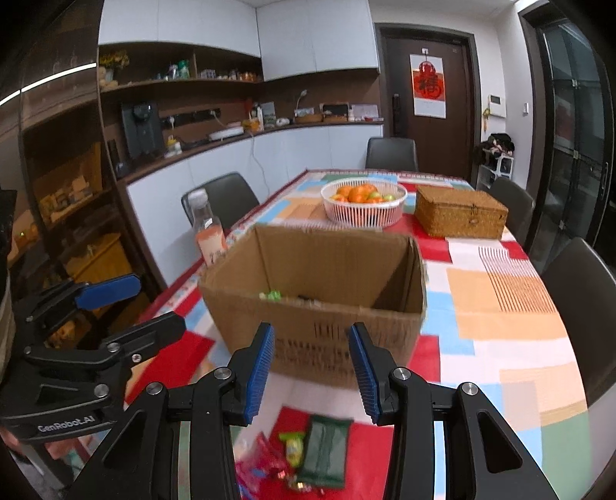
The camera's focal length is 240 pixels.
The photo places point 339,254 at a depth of 32.9 cm.
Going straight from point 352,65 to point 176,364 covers 213.8 cm.
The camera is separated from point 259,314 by 22.6 cm.
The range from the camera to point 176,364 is 31.8 cm.
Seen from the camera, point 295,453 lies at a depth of 19.9 cm.
